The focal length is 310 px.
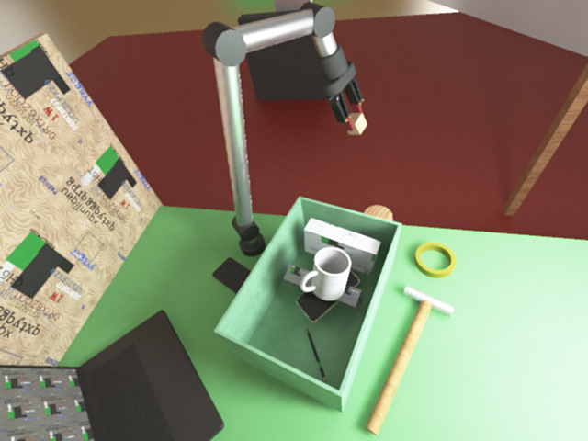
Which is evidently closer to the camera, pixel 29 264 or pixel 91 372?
pixel 29 264

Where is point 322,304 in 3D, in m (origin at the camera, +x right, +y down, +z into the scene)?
(0.068, 0.204, 0.740)

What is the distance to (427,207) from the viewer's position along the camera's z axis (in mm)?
2000

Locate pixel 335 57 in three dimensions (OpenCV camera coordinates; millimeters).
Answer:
(93, -364, 682)

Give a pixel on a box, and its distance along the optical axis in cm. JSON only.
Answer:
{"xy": [344, 241], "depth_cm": 71.0}

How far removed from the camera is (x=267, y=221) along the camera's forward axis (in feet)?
3.193

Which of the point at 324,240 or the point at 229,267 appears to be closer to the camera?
the point at 324,240

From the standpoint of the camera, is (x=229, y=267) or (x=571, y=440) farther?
(x=229, y=267)

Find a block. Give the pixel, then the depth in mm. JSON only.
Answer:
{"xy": [357, 123], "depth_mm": 803}

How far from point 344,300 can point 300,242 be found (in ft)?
0.814

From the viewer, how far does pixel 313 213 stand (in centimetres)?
80.5

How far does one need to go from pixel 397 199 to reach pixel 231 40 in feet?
5.815

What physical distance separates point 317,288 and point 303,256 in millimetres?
222

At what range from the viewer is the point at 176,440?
2.023ft

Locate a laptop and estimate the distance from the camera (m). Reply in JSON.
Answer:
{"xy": [112, 394], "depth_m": 0.688}

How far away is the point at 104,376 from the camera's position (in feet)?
2.350

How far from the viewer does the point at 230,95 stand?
1.861 ft

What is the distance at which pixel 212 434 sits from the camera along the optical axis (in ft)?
2.020

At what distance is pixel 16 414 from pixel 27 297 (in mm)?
237

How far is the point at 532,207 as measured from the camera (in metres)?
1.894
